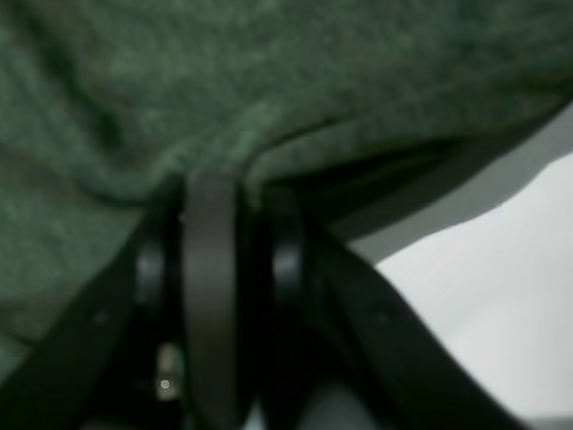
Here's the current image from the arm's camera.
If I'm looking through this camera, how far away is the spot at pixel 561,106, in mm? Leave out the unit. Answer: 130
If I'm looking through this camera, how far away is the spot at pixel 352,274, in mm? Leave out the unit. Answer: 93
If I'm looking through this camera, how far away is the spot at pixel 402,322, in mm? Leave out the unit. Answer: 82
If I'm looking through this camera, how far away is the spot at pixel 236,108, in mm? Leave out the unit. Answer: 145
